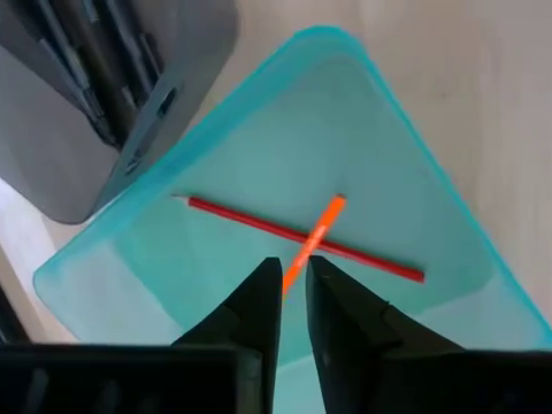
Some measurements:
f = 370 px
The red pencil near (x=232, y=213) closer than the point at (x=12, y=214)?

Yes.

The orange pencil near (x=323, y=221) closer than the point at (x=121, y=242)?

Yes.

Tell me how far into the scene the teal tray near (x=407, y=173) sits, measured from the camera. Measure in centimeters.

About 21.8cm.

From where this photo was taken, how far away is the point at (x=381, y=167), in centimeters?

About 22.2cm.

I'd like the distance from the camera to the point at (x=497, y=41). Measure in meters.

About 0.184m.

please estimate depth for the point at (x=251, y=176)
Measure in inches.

About 9.7in.

